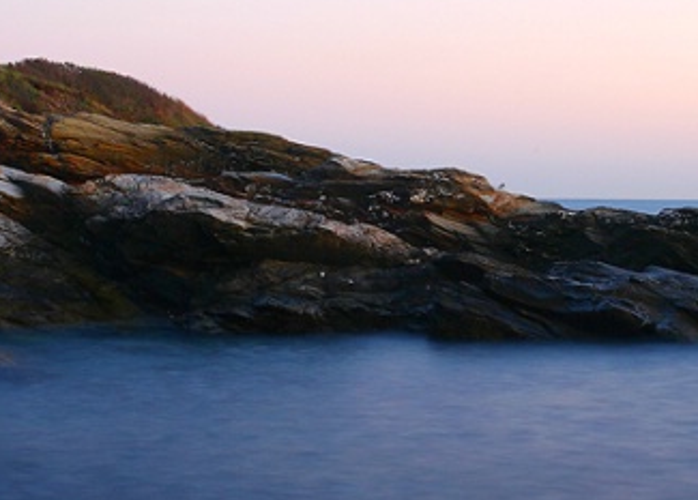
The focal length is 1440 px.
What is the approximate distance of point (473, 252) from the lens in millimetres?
26755

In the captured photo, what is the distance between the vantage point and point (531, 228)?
2848 centimetres

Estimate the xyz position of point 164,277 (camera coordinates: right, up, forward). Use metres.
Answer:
(-2.94, -0.44, 23.03)

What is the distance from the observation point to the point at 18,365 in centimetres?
1776

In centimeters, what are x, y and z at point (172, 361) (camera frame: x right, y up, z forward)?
(-233, -148, 1917)

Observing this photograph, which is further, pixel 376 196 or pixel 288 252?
pixel 376 196

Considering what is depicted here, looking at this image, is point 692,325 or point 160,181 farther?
point 160,181

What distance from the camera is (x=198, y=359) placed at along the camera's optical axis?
19.4 m

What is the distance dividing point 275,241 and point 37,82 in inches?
1069

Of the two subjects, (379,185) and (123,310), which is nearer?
(123,310)

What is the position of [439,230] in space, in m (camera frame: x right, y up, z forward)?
(1.72, 0.37, 27.28)

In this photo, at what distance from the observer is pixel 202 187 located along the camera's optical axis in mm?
27178

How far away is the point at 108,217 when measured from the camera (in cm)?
2304

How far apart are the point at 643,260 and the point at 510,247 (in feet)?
8.49

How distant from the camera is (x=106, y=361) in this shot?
18.8 meters

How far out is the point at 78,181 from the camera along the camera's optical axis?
27.5 meters

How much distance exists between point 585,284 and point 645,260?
18.7ft

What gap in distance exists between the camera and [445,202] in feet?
95.5

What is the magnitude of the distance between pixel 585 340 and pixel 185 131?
1300 cm

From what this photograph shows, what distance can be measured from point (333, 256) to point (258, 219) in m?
1.50

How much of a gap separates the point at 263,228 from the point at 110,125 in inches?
346
